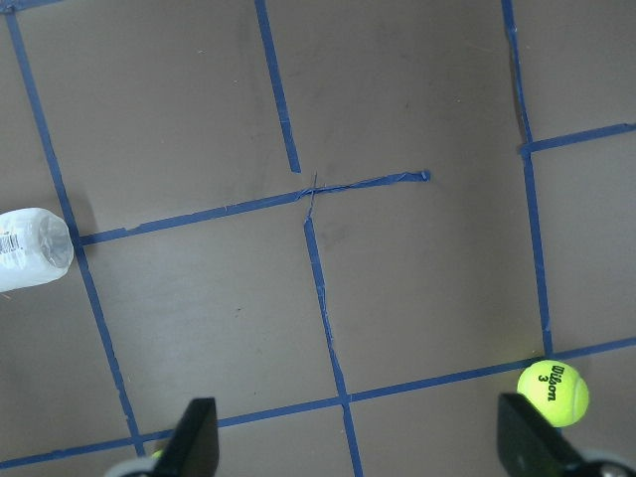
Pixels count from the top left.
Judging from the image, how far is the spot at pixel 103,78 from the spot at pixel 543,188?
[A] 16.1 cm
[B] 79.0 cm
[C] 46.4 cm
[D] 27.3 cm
C

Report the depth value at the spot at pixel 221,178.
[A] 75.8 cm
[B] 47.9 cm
B

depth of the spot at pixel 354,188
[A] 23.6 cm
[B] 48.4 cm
B

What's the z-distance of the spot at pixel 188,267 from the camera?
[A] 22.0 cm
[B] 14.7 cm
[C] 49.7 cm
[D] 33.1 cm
C

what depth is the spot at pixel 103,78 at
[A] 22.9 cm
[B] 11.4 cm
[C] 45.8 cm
C

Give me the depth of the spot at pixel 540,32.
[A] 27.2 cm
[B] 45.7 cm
B

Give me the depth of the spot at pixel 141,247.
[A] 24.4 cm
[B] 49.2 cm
B

